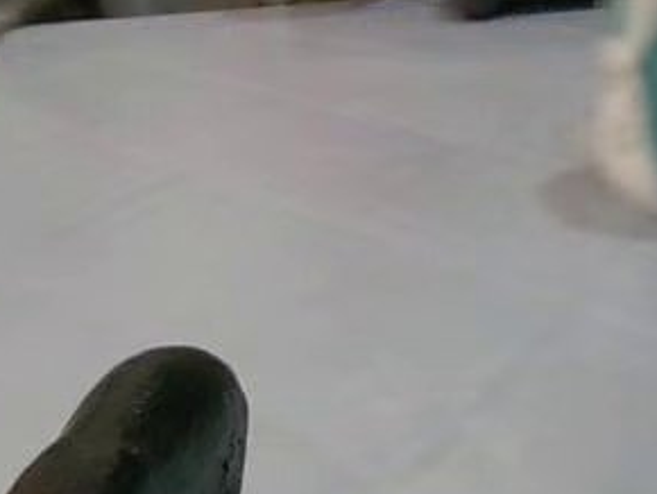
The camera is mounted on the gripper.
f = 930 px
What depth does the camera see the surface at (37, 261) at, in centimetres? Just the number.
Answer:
38.6
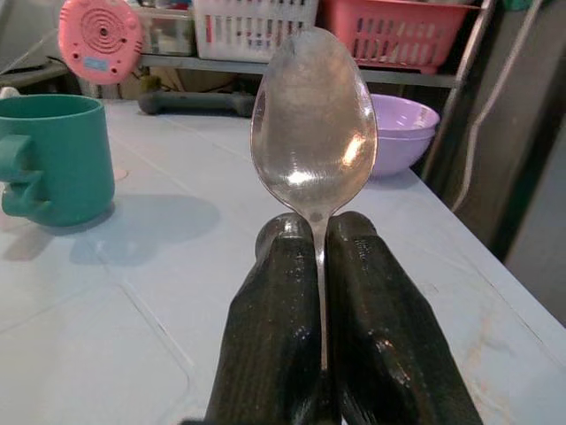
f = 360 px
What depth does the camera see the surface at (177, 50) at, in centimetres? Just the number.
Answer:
68.0
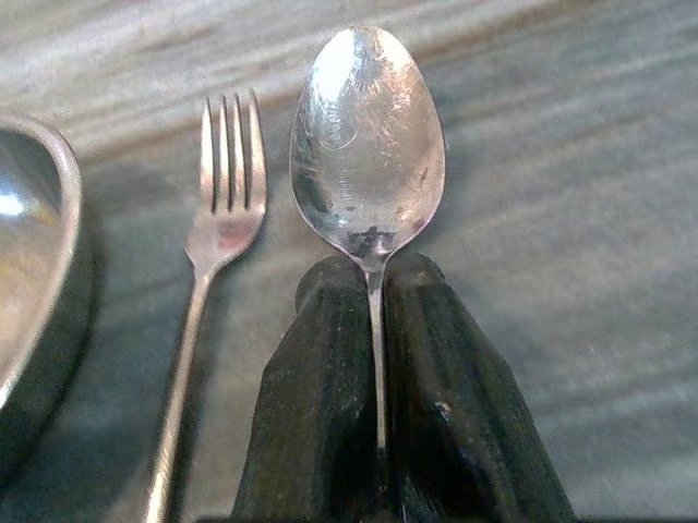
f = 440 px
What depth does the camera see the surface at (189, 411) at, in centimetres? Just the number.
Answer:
9.9
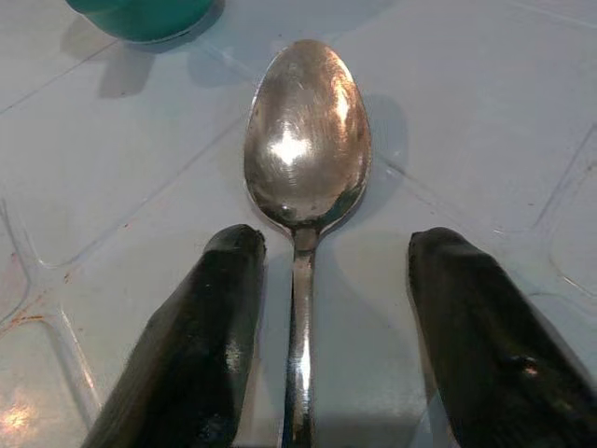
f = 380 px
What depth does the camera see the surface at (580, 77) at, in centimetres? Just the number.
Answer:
13.4
